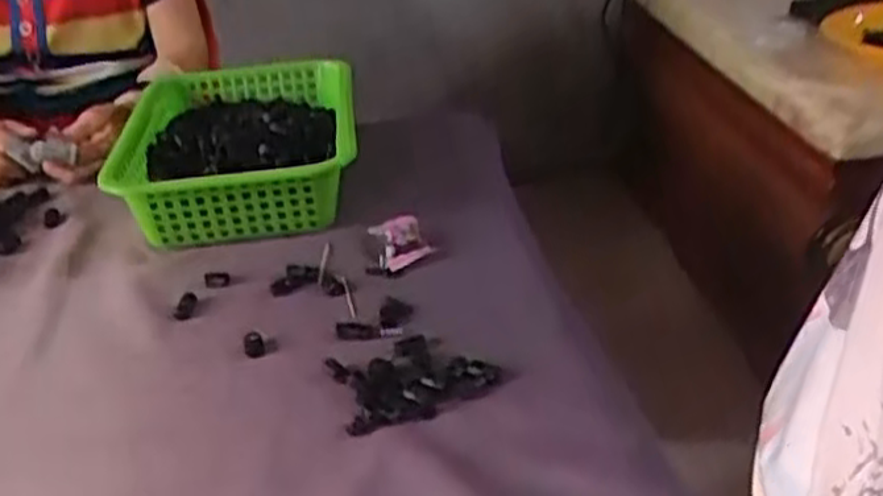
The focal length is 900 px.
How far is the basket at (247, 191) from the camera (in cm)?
88.2
